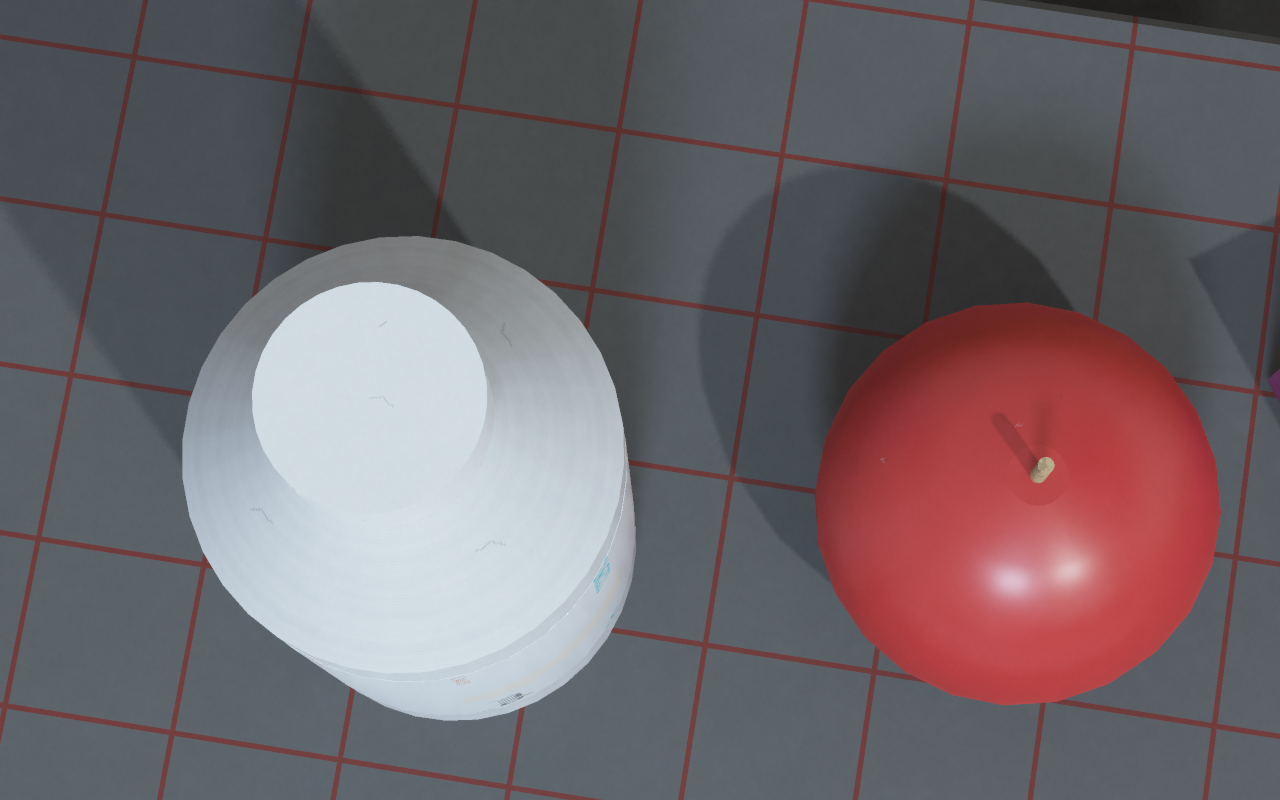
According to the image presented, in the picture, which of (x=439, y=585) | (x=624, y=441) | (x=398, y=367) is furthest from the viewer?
(x=624, y=441)

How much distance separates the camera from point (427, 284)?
395 mm

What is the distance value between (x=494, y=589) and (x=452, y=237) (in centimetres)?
13.4

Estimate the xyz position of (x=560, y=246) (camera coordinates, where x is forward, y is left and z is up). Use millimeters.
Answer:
(514, 14, 28)

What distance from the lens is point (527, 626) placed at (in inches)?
15.78

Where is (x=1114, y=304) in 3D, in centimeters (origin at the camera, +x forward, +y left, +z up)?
(51.0, -8.5, 1.7)

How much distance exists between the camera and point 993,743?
0.497 metres

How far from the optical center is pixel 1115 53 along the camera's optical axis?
1.701 ft

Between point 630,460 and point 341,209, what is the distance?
0.069 m

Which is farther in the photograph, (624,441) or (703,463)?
(703,463)

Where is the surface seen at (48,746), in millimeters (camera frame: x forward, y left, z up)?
(499, 103, -60)

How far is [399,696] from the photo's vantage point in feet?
1.470

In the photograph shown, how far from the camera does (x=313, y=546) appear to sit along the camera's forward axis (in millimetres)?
385

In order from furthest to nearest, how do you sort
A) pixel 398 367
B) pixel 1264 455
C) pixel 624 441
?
pixel 1264 455, pixel 624 441, pixel 398 367

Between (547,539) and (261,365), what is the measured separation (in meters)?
0.052

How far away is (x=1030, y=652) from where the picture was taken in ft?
1.475

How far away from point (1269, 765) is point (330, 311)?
0.692 feet

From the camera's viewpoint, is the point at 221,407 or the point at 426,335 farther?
the point at 221,407

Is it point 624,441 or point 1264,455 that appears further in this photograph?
point 1264,455

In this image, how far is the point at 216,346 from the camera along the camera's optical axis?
1.341 feet

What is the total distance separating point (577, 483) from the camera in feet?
1.301

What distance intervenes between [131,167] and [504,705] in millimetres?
122

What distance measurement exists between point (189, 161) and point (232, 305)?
2.8cm
